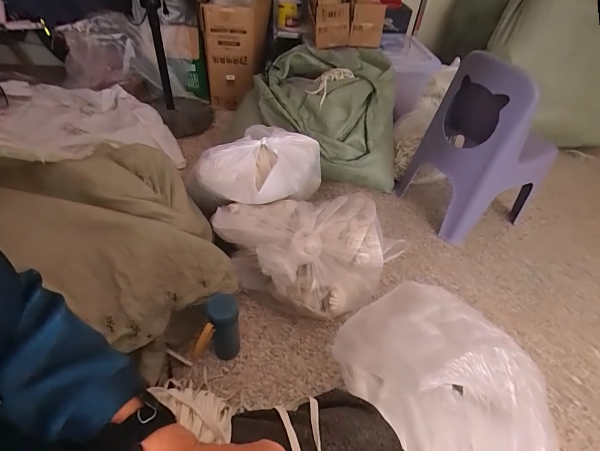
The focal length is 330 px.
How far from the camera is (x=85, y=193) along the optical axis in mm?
750

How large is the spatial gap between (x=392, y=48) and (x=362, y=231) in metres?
1.035

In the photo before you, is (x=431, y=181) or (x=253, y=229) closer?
(x=253, y=229)

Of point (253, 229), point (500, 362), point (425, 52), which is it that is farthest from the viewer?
point (425, 52)

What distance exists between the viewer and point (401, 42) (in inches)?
59.49

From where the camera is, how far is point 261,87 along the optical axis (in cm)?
111.8

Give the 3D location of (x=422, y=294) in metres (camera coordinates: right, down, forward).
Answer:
(0.214, 0.120, 0.578)

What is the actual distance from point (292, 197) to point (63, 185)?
0.551m

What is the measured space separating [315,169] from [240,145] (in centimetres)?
23.3

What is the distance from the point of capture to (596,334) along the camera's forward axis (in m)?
0.969

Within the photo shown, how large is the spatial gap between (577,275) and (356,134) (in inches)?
34.57

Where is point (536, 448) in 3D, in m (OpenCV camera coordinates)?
(0.316, 0.298, 0.441)

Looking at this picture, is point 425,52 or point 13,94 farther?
point 13,94

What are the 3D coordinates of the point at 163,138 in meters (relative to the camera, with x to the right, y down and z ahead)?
(-0.585, -0.372, 1.408)

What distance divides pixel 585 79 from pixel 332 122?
114.1cm

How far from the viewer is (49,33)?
1.724m

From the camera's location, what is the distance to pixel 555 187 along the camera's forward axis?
1456 mm

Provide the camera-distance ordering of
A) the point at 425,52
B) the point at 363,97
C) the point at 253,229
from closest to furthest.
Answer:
the point at 253,229 < the point at 363,97 < the point at 425,52

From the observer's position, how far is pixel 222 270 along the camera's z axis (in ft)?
2.588

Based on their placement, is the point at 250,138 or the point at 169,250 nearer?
the point at 169,250

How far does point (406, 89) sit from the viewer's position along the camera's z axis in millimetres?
1391

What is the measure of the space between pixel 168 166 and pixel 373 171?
719 mm

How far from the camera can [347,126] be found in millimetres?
1114
